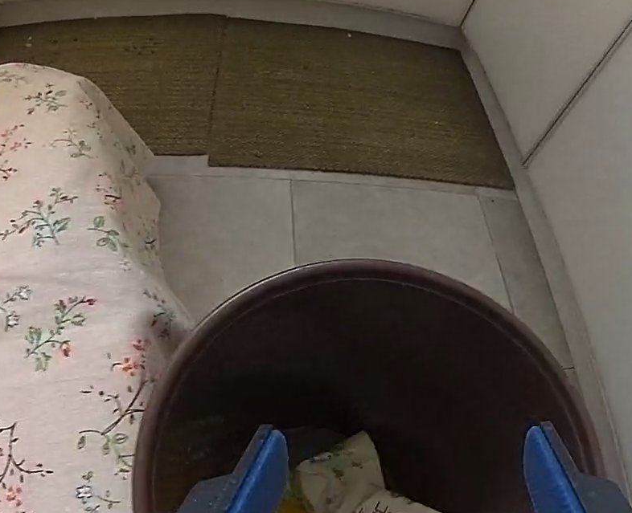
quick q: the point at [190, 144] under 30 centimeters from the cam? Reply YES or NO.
NO
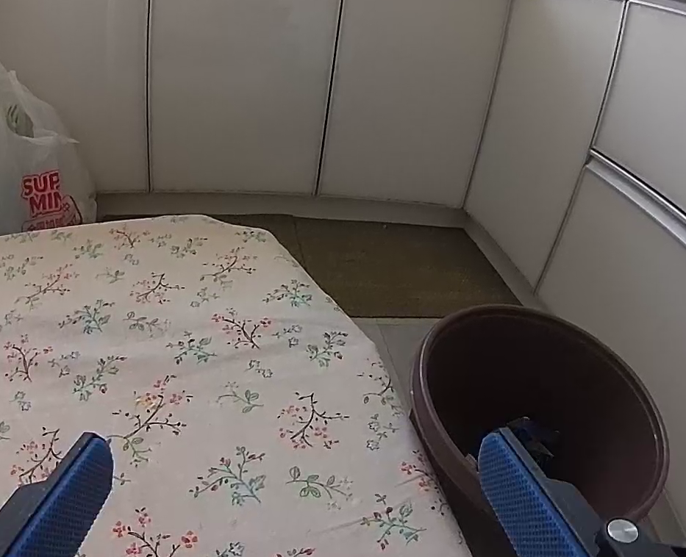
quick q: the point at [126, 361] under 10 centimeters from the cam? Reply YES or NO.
NO
